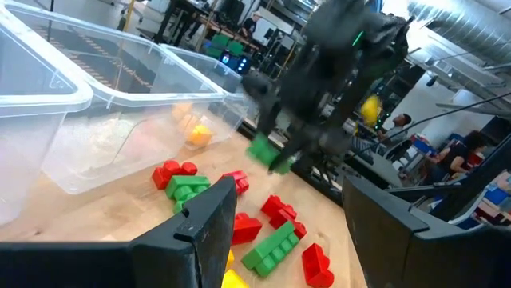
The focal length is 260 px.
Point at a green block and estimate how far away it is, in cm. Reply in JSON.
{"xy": [192, 181], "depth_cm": 40.7}
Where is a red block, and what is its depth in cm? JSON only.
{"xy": [247, 225], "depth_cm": 39.9}
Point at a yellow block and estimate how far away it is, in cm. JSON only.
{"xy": [200, 138], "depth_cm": 56.6}
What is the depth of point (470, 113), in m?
4.47
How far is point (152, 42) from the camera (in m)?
0.46
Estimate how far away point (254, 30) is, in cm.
457.8
